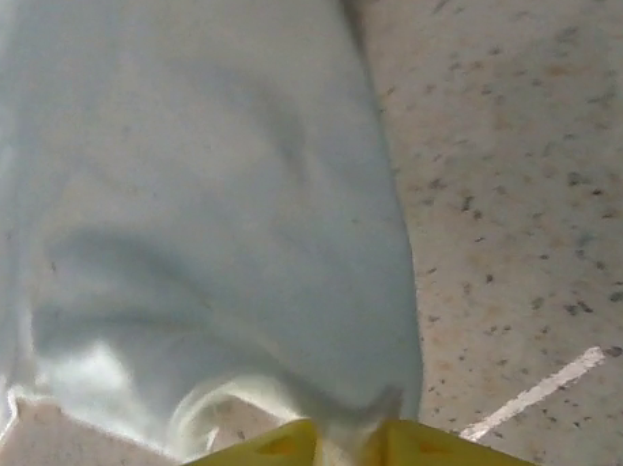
I want to know how far point (332, 99) is from the camera. Round it. Tell me briefly. Estimated at 6 in.
distance from camera to point (310, 305)? Round it. Tell me briefly. Its depth is about 6 in.
Checking: how far is point (480, 124) from my camera right now? Round it. Tell me briefly. It's 5 in away.
